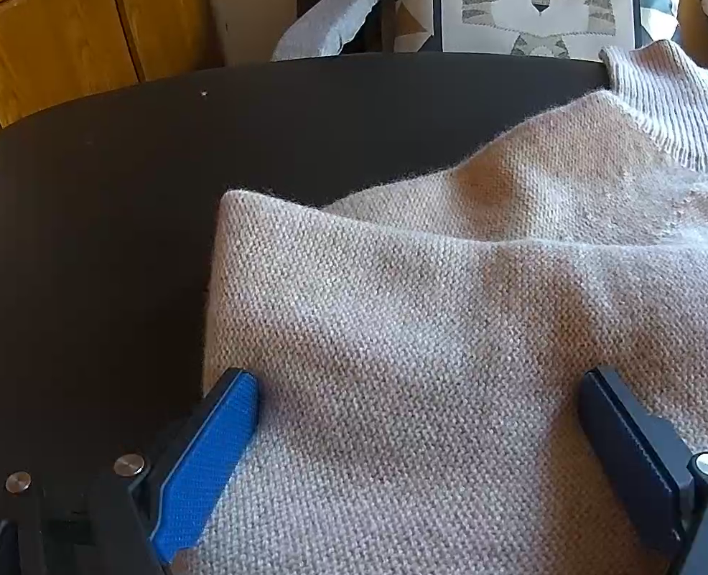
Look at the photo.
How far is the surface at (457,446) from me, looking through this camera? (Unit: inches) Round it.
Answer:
4 inches.
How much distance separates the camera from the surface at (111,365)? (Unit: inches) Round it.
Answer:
6 inches.
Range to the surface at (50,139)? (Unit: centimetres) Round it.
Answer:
34 centimetres.
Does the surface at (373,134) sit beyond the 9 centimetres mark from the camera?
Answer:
Yes.
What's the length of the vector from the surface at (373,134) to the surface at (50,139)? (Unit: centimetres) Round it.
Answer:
33 centimetres.
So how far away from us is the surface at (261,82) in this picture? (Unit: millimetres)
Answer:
302 millimetres.
